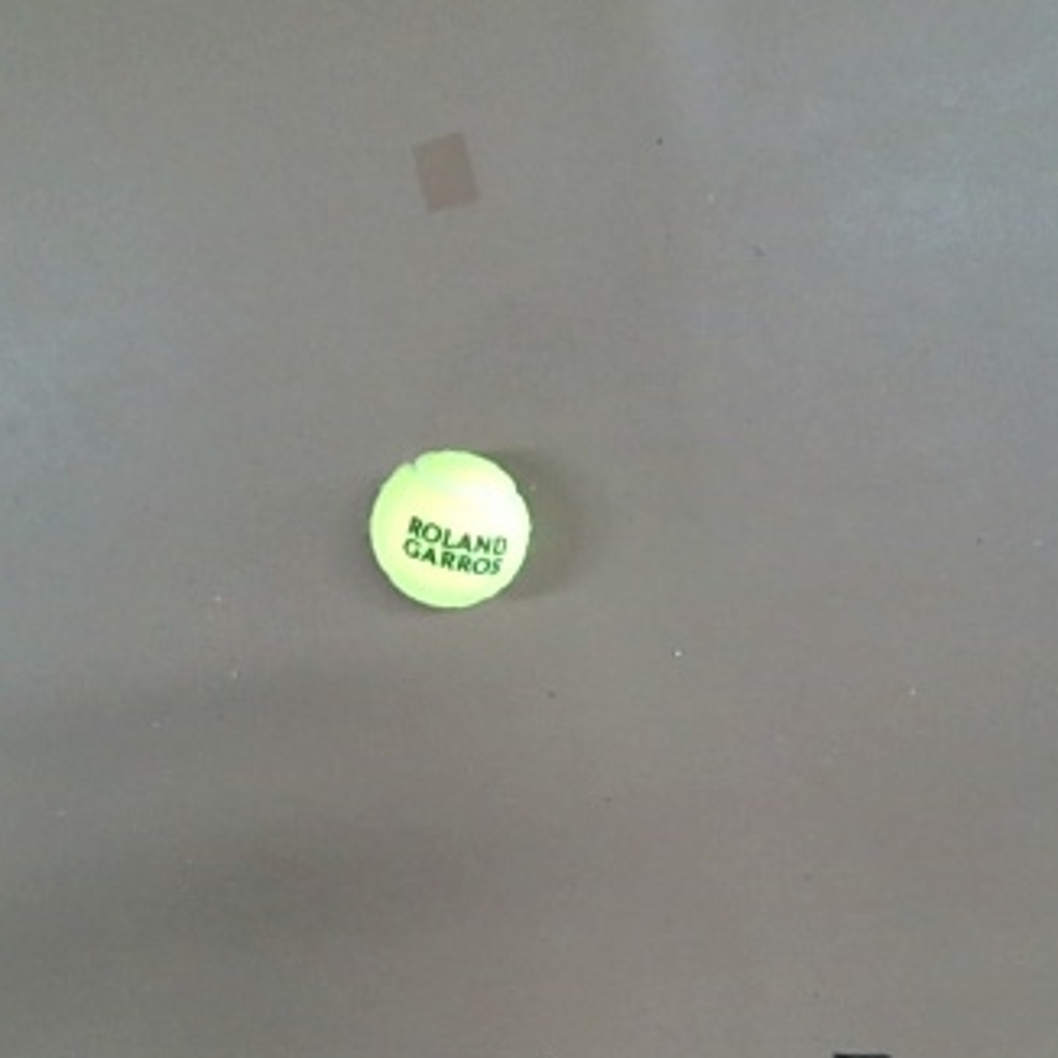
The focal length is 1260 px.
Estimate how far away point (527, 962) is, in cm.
61.9
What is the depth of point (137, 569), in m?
0.598
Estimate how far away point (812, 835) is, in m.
0.598
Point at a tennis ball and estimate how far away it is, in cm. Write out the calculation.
Pixel: (452, 517)
Opposite edges: (371, 530), (527, 530)
Apparent size = 527 - 371 = 156 px
Actual size ≈ 6.6 cm
Distance = focal length · actual size / apparent size = 1260 · 6.6 / 156 = 53.3 cm
